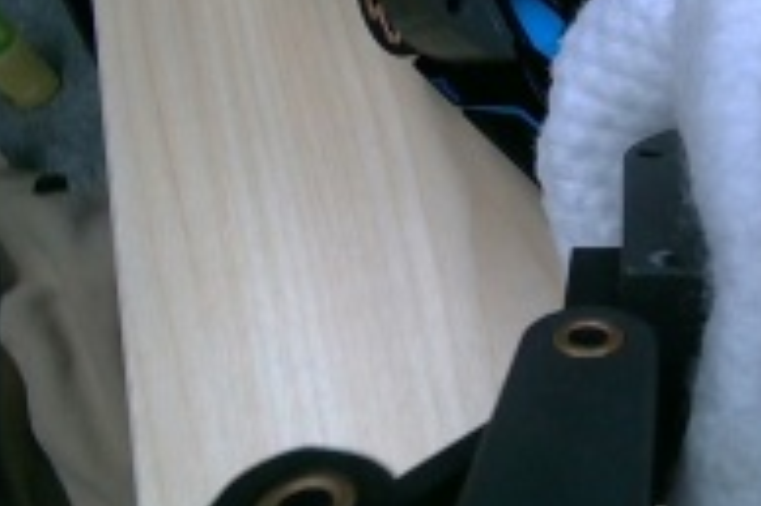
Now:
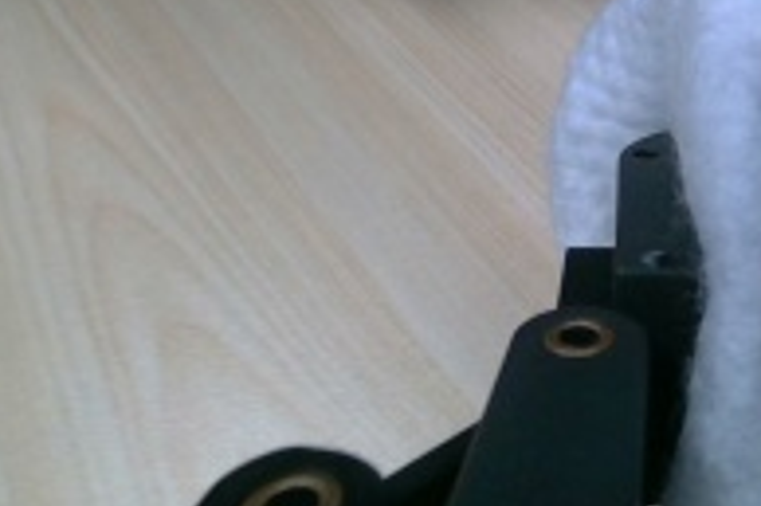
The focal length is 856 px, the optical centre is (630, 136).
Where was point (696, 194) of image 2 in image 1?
moved
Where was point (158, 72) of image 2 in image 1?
hidden
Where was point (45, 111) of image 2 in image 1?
[473, 196]
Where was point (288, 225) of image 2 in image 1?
out of view
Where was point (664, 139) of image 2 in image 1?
moved
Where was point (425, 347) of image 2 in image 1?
out of view
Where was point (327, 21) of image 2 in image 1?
out of view
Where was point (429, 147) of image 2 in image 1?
out of view
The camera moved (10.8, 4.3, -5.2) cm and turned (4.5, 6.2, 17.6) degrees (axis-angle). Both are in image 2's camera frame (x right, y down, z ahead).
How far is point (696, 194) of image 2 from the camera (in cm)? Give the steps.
Same point in image 1: it moved, so can't triangulate
Depth by eye ≈ 8.9 cm
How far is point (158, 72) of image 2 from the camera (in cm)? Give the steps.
Same point in image 1: hidden, so can't triangulate
Depth by eye ≈ 22.0 cm
